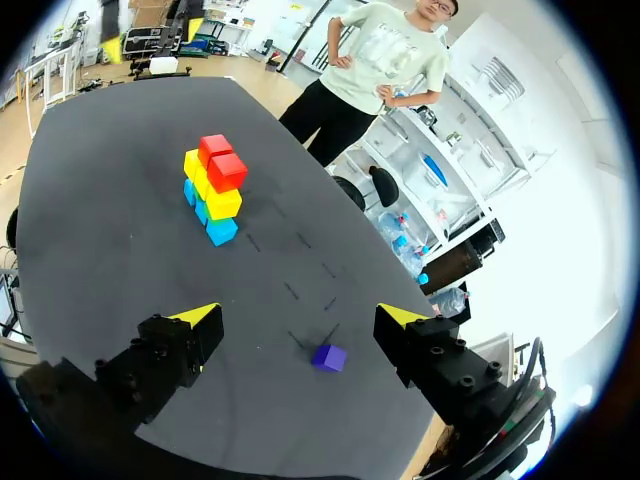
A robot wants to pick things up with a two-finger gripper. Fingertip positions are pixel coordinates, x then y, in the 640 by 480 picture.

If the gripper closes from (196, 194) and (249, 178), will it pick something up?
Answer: Yes

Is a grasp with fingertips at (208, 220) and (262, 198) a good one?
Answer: No

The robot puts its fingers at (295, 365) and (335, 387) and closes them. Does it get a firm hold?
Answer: No

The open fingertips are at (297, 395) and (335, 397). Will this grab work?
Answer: No

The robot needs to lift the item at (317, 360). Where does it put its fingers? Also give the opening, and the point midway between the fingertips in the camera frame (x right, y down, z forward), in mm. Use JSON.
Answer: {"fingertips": [[315, 377], [326, 338]], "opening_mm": 61, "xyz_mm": [21, 171, 254]}

